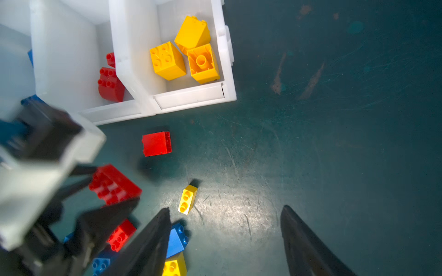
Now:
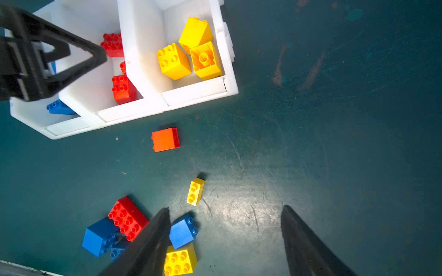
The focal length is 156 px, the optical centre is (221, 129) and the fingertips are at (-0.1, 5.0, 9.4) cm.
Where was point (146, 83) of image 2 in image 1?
[137, 84]
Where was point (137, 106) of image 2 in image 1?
[127, 107]
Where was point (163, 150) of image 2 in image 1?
[154, 154]
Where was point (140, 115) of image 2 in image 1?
[130, 117]
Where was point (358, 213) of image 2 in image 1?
[349, 224]
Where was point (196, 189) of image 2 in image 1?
[189, 198]
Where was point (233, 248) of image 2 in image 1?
[225, 258]
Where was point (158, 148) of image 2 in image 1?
[149, 153]
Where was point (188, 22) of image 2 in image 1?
[186, 21]
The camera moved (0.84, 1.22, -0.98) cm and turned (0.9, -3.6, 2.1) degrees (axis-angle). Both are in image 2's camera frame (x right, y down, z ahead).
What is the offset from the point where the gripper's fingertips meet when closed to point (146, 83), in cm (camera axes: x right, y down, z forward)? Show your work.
In image 1: (137, 84)
Lens distortion: small
Corrected for the turn = (137, 84) rotated by (-0.9, 3.6, -2.1) degrees = (148, 91)
Disparity in y = 91 - 83 = 8 px, too small to triangulate
Depth ≈ 20.4 cm
Right of the camera ≈ -9.9 cm
Down from the camera ≈ -5.6 cm
From the fingertips = (right, down, depth) - fingertips = (-9.9, -5.6, 20.4) - (-0.1, 5.0, 9.4) = (-9.8, -10.6, 11.0) cm
Between the fingers? no
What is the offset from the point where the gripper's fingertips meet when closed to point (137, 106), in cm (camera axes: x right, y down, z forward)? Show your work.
In image 1: (127, 107)
Lens distortion: small
Corrected for the turn = (127, 107) rotated by (-0.9, 3.6, -2.1) degrees = (139, 113)
Disparity in y = 113 - 106 = 7 px, too small to triangulate
Depth ≈ 23.5 cm
Right of the camera ≈ -12.7 cm
Down from the camera ≈ -3.2 cm
From the fingertips = (right, down, depth) - fingertips = (-12.7, -3.2, 23.5) - (-0.1, 5.0, 9.4) = (-12.6, -8.2, 14.1) cm
Between the fingers? no
